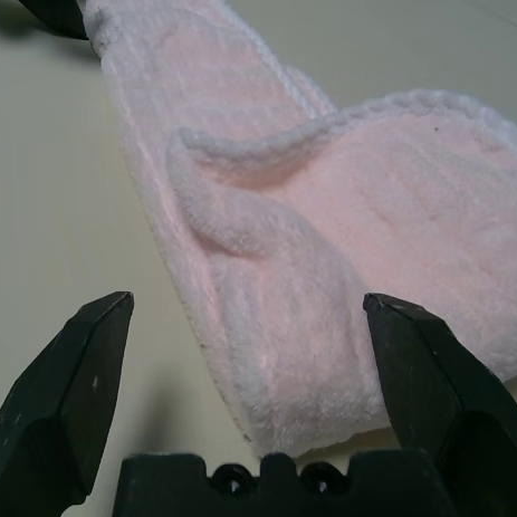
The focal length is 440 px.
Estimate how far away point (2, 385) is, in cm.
15.0
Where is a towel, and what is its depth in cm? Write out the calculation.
Pixel: (399, 168)
Edge pixels: (158, 242), (497, 112)
Size in the image = sqrt((497 - 158)**2 + (242 - 112)**2) = 363 px
Real size ~ 14.2 cm
Distance = focal length * real size / size in the image = 440 * 14.2 / 363 = 17.2 cm
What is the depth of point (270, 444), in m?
0.125
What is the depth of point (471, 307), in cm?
13.7
